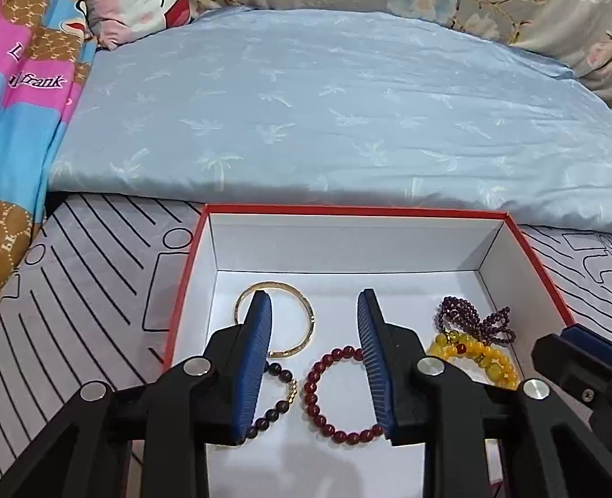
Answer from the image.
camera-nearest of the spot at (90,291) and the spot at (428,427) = the spot at (428,427)
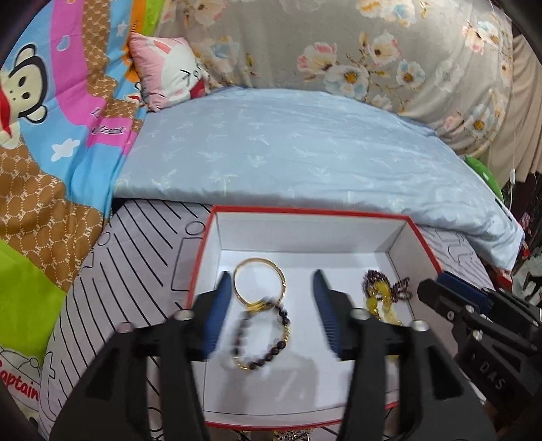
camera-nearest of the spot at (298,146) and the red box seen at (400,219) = the red box seen at (400,219)
